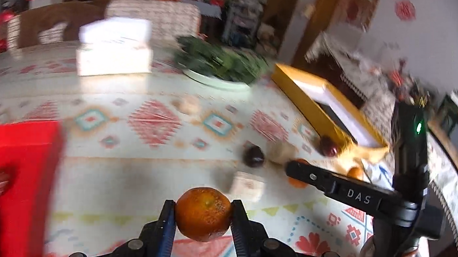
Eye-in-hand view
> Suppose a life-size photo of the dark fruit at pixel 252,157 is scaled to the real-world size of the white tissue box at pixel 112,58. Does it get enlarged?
yes
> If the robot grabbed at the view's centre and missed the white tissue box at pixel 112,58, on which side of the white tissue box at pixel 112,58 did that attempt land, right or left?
right
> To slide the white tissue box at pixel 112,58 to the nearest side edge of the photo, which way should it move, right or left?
left
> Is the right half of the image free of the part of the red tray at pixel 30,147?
yes
